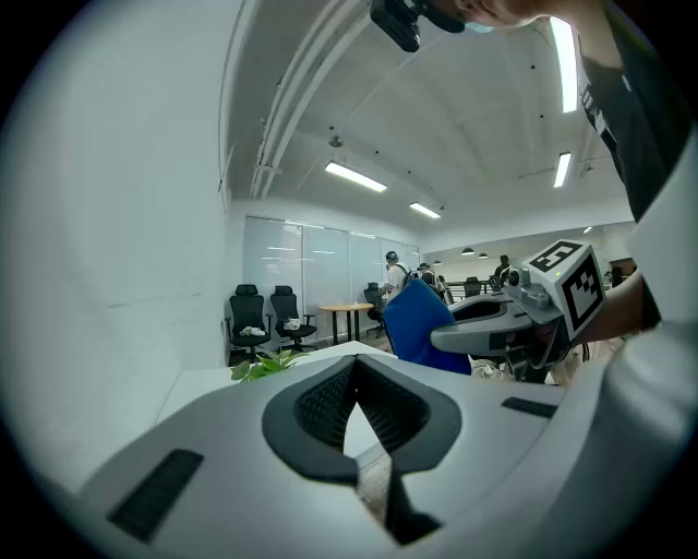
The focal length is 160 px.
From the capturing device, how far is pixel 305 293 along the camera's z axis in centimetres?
313.9

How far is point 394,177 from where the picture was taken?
351.8 cm

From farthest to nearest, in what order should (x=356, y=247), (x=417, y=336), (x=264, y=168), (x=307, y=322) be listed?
(x=356, y=247) → (x=307, y=322) → (x=264, y=168) → (x=417, y=336)

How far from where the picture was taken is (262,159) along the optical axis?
5.597 ft

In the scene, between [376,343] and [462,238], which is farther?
[462,238]

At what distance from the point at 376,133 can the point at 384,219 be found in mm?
2695

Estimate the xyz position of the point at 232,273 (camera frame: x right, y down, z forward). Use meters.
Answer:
(-1.928, -0.078, 2.343)

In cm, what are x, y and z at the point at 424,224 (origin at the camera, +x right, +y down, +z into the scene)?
(257.7, -191.1, 542.5)

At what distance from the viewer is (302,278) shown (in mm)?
3129

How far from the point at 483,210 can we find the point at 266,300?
19.905 feet

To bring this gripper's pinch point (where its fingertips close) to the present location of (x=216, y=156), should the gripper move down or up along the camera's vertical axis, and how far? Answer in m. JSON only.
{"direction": "up", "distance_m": 1.205}

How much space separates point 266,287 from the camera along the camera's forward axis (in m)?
2.698

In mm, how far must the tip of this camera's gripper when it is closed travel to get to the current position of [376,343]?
3256

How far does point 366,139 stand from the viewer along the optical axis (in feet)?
8.041

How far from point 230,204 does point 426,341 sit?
132.17 inches

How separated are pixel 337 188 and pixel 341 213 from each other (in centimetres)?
63.2

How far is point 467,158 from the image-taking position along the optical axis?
277.6 centimetres

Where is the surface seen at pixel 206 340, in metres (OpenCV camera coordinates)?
(-1.275, 0.544, 1.127)

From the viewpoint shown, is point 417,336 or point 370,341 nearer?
point 417,336

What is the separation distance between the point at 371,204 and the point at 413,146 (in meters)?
2.001

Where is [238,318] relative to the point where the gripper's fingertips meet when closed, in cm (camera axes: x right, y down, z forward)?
(-171.9, 55.0, 206.3)

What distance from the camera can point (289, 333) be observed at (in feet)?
7.865

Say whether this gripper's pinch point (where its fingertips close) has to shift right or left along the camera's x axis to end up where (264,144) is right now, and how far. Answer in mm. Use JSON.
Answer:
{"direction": "left", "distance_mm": 1023}

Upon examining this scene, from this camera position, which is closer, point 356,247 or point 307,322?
point 307,322

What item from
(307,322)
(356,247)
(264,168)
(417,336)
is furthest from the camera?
(356,247)

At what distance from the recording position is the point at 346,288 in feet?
12.226

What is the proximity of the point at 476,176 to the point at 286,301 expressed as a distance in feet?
17.409
